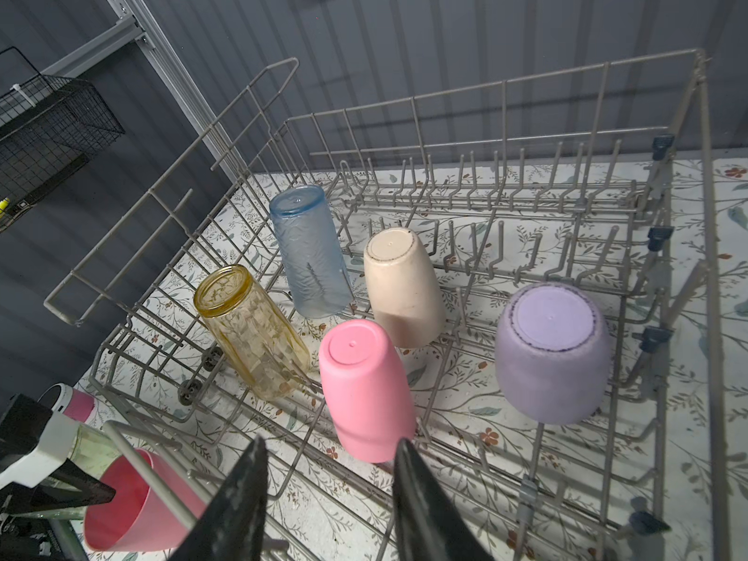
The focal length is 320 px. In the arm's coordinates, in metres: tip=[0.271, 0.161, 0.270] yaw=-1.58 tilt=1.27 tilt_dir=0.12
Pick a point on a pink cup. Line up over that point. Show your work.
Pink cup: at (364, 390)
Where the gripper would land: (443, 553)
Gap right in the picture ≈ -0.022 m
Gap up in the picture ≈ 0.081 m
Picture right, in the arm's axes = (cos(yaw), sin(yaw)) = (cos(-1.58), sin(-1.58)) = (-0.009, -1.000)
Picture up, in the arm's axes = (-sin(yaw), cos(yaw)) = (1.000, -0.009)
Move = gap right × picture right + gap up × picture up = -0.022 × (-0.009, -1.000) + 0.081 × (1.000, -0.009) = (0.081, 0.021) m
Goal = tip + move = (0.271, 0.161) + (0.081, 0.021) = (0.352, 0.182) m
Length of the move = √(0.081² + 0.021²) = 0.084 m
Lined up already (within 0.02 m)? 0.084 ≥ 0.02, so no
